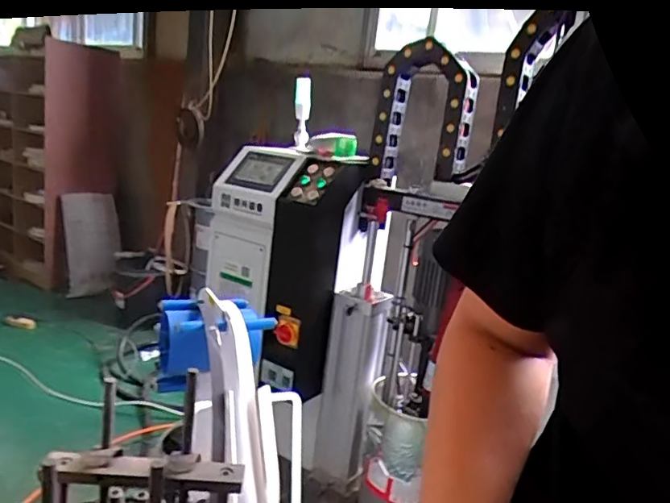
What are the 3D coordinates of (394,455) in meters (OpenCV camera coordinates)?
(0.161, 0.555, 1.496)

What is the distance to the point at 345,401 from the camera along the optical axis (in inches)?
66.93

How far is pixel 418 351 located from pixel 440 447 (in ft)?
3.73

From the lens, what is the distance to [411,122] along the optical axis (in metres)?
2.62

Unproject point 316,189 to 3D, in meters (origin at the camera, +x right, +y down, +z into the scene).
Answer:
(-0.054, -0.184, 1.620)

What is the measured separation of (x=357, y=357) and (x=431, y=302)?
31.7cm

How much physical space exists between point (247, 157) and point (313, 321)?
1.885 feet

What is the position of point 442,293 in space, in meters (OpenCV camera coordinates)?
(0.291, 0.114, 1.485)

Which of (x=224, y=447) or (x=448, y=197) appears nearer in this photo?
(x=224, y=447)

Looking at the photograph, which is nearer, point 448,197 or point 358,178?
point 448,197

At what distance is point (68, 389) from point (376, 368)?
1577mm

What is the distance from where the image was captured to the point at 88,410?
2.35 metres

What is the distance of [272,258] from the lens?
1.65 m

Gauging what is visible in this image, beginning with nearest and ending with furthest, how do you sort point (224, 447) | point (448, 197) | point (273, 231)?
point (224, 447)
point (448, 197)
point (273, 231)

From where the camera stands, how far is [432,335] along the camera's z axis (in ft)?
4.95

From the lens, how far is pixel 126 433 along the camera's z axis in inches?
84.65

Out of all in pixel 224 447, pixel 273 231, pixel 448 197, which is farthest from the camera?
pixel 273 231

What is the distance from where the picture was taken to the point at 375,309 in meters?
1.62

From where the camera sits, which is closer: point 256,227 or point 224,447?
point 224,447

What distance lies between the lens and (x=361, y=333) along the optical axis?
5.405 feet

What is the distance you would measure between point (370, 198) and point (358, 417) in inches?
26.67

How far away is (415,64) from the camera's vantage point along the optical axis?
1672mm

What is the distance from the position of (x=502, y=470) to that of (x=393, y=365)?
118.8 centimetres
